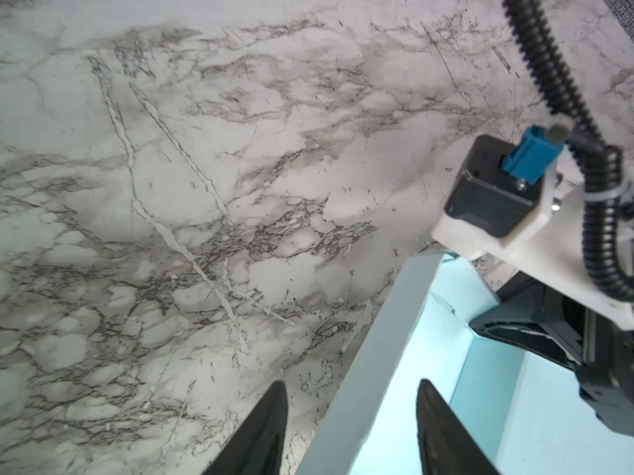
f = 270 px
How much distance separates the camera from the spot at pixel x=631, y=46? Give it in centimeters. Round it. Reply in plain English.
Depth: 39 cm.
How much distance separates the camera from the spot at pixel x=174, y=316? Give it in centimeters. Round it. Reply in plain English.
Depth: 22 cm.
How much distance separates the camera from the spot at pixel x=172, y=211? Give it in centimeters. Round it. Reply in plain English.
Depth: 25 cm.
How much distance separates the camera from the spot at pixel x=125, y=434? Give it in centimeters. Round it. Reply in plain English.
Depth: 20 cm.
How much distance separates the camera from the spot at pixel x=133, y=380? Give it in centimeters. Round it. Reply in plain English.
Depth: 21 cm.
How much distance separates the camera from the spot at pixel x=356, y=279? Give it in centimeters. Round it. Reply in plain English.
Depth: 24 cm.
In this picture, how far from the camera is the spot at pixel x=57, y=130? Give it in centimeters. Round it. Reply in plain English.
Roughly 27 cm.
